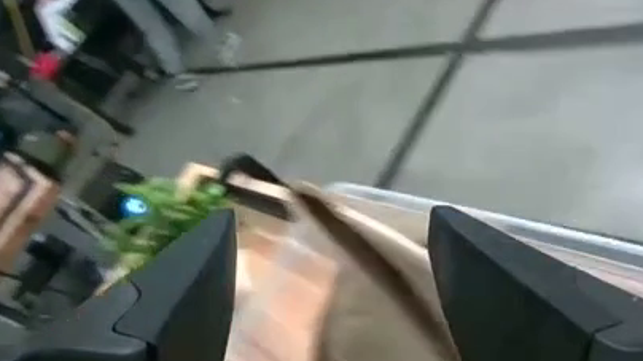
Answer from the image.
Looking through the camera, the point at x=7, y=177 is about 2.0 metres away.
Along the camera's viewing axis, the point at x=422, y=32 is 2.3 metres out.
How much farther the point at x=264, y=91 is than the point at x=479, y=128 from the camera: 1.3 metres.
